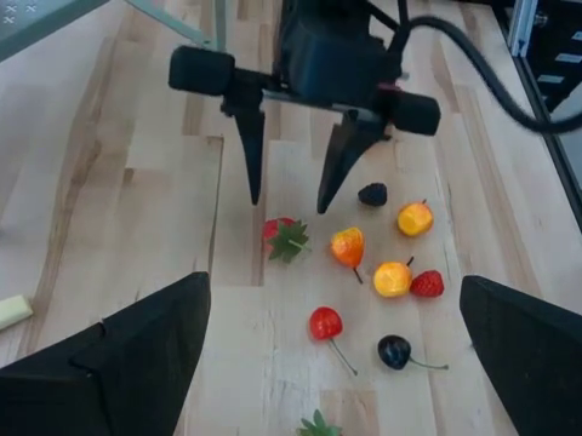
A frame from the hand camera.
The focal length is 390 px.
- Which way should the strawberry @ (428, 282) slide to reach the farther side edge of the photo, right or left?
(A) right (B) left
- B
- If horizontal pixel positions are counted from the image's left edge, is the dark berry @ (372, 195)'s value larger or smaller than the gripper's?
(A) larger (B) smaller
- A
